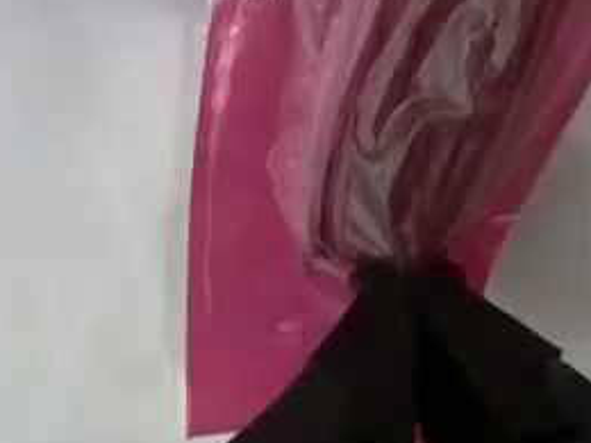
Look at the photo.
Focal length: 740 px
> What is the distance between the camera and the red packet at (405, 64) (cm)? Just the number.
10.4
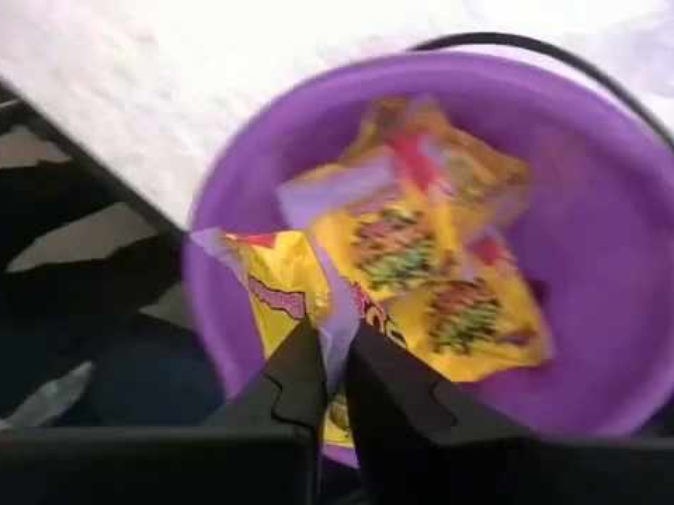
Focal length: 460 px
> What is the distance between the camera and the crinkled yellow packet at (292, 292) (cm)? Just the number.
10.6
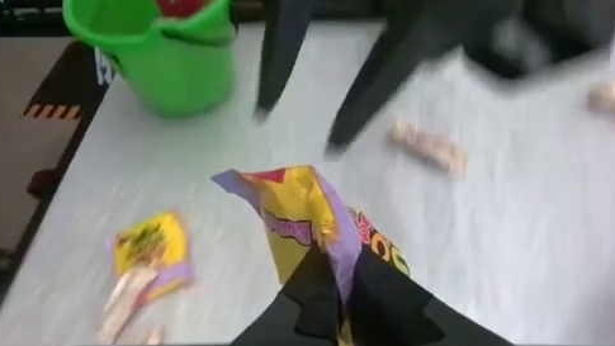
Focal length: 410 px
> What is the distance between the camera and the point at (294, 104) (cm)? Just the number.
48.5
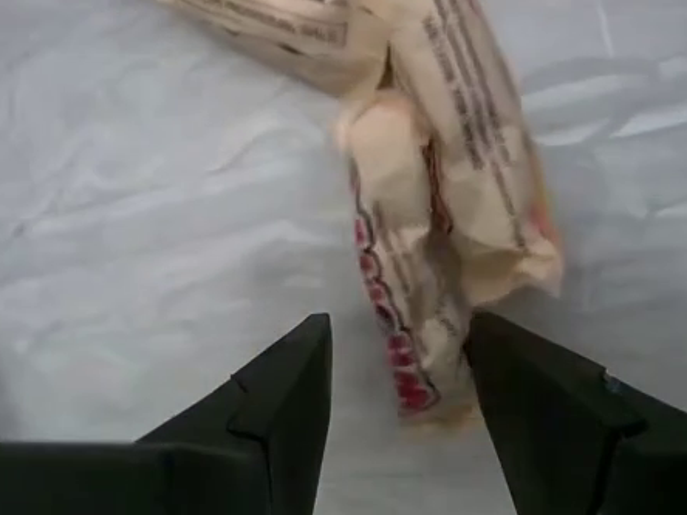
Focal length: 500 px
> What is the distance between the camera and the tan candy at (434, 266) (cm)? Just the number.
10.7
